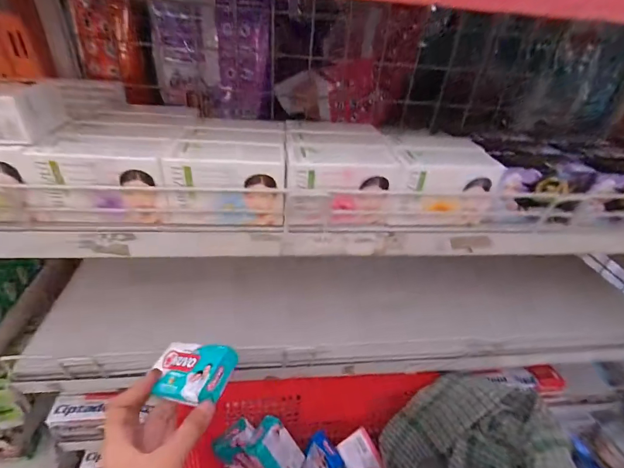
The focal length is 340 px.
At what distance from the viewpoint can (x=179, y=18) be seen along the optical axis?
42.4cm

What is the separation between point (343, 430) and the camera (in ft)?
1.605

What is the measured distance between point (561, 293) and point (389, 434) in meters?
0.351

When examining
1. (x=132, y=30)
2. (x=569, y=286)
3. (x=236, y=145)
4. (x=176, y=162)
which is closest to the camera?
(x=176, y=162)

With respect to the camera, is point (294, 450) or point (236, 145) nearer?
point (236, 145)

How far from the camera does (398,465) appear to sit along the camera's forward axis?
0.447 meters

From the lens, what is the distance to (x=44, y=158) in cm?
24.1

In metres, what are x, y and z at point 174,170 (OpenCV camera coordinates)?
(-0.103, -0.048, 0.254)

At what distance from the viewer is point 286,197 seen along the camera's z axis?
277 mm

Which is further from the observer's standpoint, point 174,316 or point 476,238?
point 174,316

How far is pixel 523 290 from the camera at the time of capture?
1.874ft

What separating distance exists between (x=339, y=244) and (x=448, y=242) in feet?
0.342

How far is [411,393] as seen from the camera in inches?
18.56

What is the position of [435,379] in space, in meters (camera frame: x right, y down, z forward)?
(0.167, 0.197, 0.457)

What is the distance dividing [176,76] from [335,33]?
224 mm

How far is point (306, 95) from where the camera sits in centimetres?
49.5

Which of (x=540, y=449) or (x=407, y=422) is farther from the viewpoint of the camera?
(x=407, y=422)

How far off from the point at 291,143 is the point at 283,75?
23.8 cm

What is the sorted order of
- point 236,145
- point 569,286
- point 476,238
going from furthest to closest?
point 569,286 → point 476,238 → point 236,145

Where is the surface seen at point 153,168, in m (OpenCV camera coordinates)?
(-0.117, -0.049, 0.251)

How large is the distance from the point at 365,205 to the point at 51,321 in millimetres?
473

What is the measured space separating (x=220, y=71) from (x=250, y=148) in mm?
251

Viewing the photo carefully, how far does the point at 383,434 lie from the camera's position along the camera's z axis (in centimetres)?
46.9
